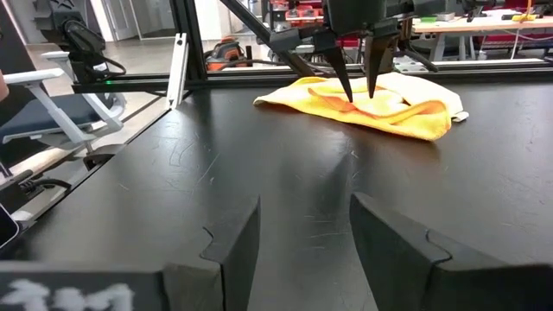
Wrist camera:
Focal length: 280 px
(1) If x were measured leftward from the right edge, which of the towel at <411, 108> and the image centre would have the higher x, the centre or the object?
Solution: the centre
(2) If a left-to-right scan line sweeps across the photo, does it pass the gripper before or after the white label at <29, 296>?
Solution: after
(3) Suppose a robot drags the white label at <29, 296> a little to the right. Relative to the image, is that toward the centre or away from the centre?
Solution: toward the centre
